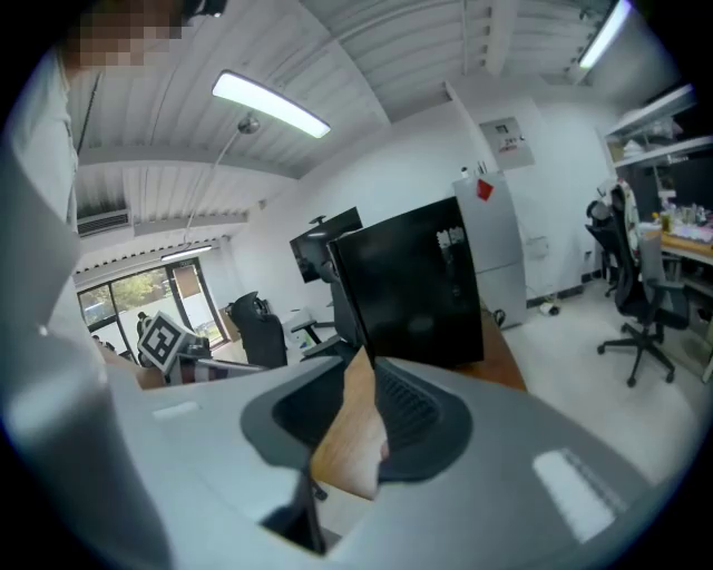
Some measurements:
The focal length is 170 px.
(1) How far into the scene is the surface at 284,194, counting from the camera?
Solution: 2746 mm.
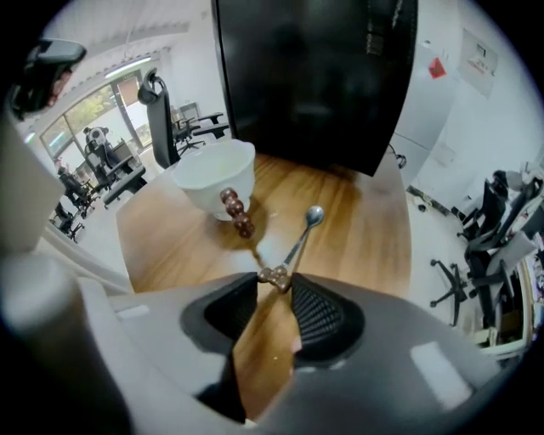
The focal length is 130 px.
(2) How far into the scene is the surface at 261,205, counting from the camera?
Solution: 203 mm.
